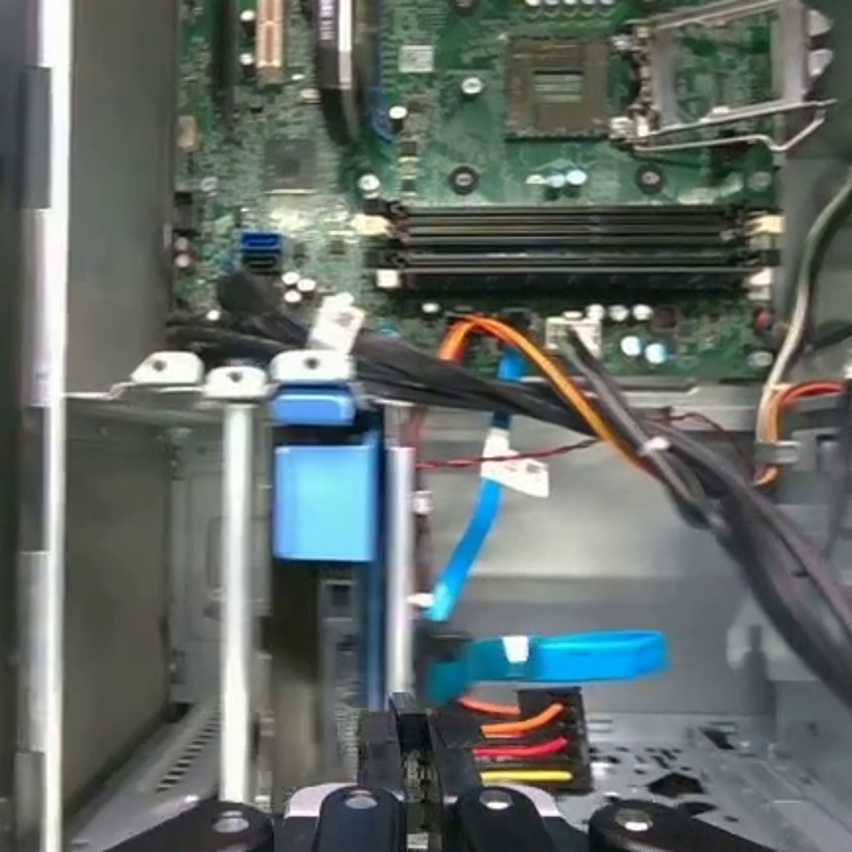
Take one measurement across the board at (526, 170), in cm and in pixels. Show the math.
Physical size: about 24.3 cm
Opposite edges: (179, 165), (773, 174)
Size in the image = sqrt((773 - 179)^2 + (174 - 165)^2) = 594 px
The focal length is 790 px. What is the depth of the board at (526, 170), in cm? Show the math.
Distance = focal length * physical size / size in the image = 790 * 24.3 / 594 = 32.3 cm
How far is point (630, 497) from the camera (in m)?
0.33
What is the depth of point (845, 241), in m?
0.32
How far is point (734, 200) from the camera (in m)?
0.31
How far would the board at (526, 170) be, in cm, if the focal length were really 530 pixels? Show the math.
Distance = focal length * physical size / size in the image = 530 * 24.3 / 594 = 21.7 cm
